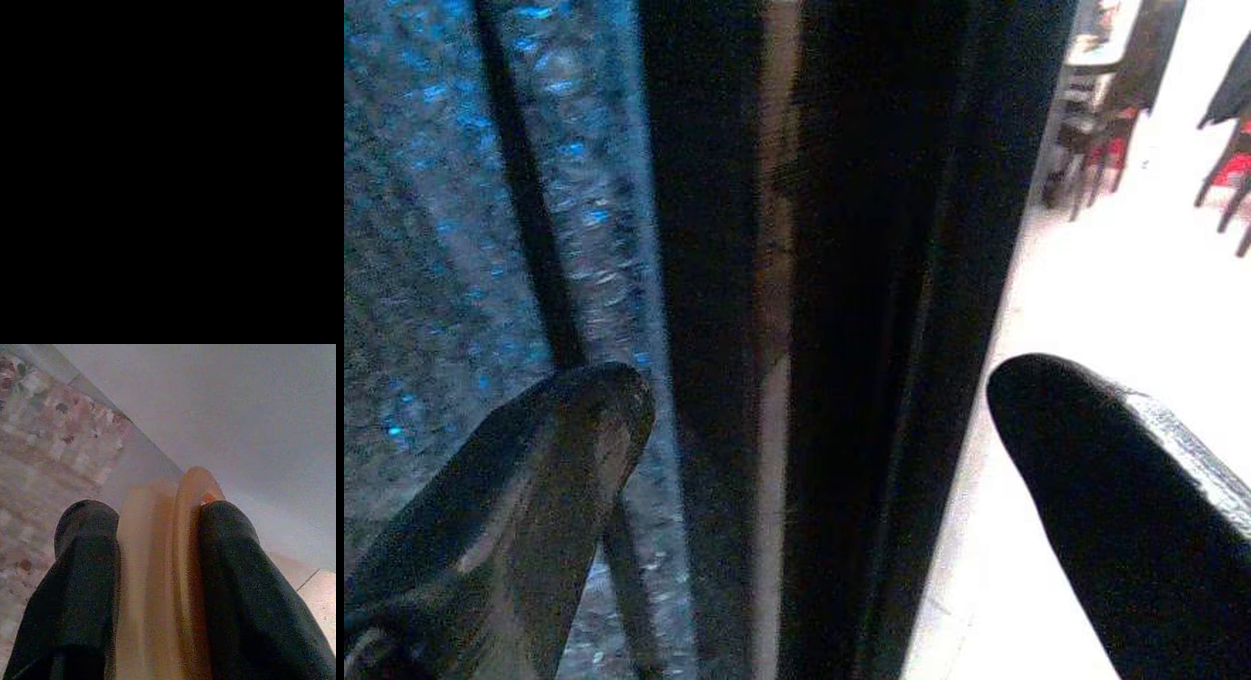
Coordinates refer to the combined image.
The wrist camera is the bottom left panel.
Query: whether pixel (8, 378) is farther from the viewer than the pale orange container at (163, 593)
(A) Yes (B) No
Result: (A) Yes
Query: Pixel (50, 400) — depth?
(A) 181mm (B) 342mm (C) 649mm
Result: (C) 649mm
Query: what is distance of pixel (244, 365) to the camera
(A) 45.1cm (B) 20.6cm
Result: (B) 20.6cm
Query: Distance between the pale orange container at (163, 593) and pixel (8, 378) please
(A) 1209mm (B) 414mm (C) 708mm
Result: (C) 708mm
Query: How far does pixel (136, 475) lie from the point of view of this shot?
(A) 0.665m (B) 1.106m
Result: (A) 0.665m
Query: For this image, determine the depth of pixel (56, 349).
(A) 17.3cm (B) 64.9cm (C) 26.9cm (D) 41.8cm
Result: (B) 64.9cm
